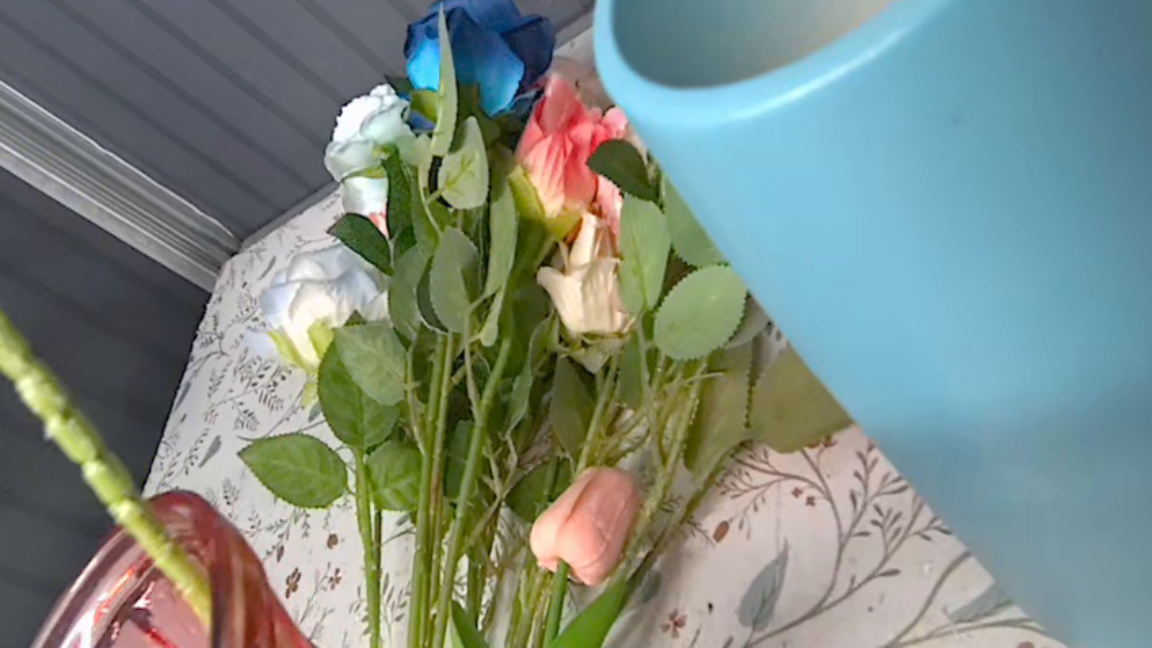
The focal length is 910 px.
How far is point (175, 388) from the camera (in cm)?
92.8
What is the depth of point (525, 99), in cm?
40.2
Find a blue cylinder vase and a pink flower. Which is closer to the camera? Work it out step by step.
Blue cylinder vase: at (950, 71), depth ≈ 10.3 cm
Pink flower: at (579, 534), depth ≈ 33.8 cm
Depths: 10.3 < 33.8
Closer to the camera: blue cylinder vase
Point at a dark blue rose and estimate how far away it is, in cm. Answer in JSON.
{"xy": [498, 42], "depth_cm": 38.8}
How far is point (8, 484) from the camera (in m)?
0.803
